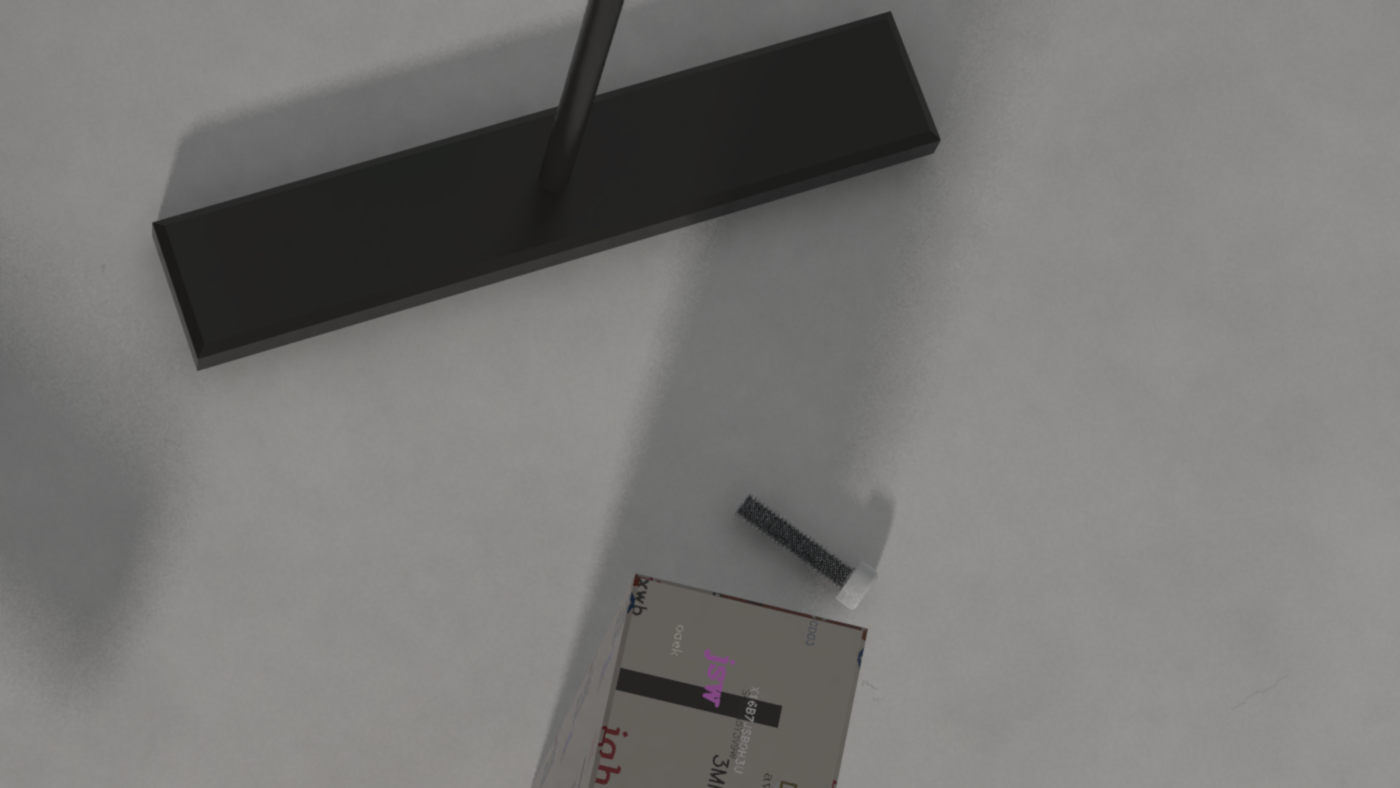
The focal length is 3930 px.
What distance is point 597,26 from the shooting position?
713 mm

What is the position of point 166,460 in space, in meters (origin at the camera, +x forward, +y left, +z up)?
(0.782, 0.106, -0.013)

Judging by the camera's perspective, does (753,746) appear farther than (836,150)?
No

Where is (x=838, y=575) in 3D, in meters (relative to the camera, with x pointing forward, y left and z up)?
(0.787, -0.028, -0.036)

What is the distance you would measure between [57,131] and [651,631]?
0.810ft

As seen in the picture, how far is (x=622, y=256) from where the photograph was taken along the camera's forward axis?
0.807 m

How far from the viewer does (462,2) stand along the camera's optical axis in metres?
0.819

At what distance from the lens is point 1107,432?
810mm

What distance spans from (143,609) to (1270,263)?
0.806ft

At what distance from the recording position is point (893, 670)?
2.590ft

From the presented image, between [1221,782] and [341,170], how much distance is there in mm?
216

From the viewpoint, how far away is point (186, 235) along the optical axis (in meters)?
0.783

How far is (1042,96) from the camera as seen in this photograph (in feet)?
2.724

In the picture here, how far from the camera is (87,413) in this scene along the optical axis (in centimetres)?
78.2

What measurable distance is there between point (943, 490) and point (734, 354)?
51 millimetres

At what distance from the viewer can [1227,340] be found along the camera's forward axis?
0.820 m

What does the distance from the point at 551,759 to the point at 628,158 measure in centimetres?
14.1

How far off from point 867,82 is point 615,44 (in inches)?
2.11

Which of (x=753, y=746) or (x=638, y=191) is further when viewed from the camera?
(x=638, y=191)

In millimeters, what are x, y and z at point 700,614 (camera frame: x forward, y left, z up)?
(606, 0, -34)
